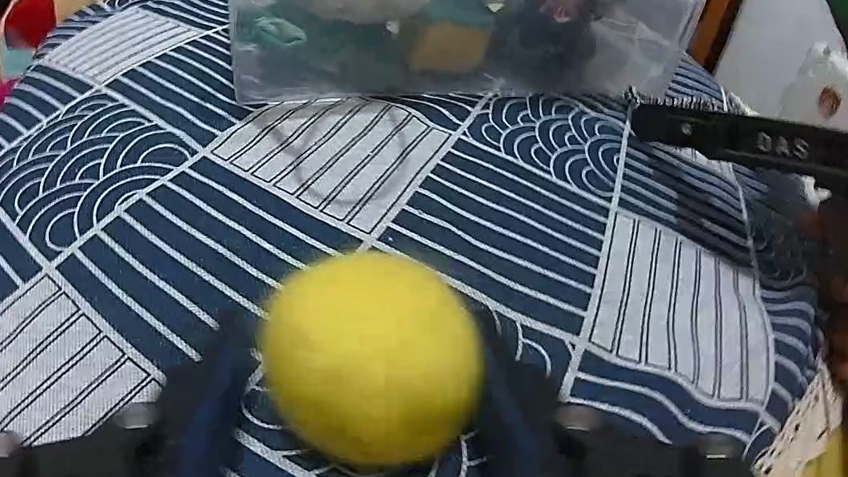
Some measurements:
how wide the yellow fuzzy ball is in centimeters? Say it as you would aloud.
Five centimetres.
Find the distance between the yellow fuzzy ball and the camera. In centimeters, please. Say it as you would aloud.
Nine centimetres.
